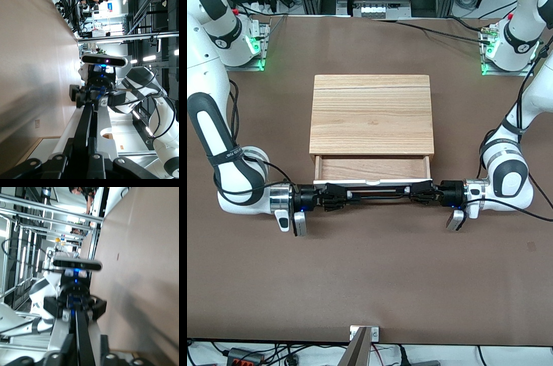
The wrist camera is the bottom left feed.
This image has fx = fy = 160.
How far apart are the jaw tips and the bar at pixel <84, 354>? No need to be exact. Say it as you would aloud.
Answer:
three centimetres
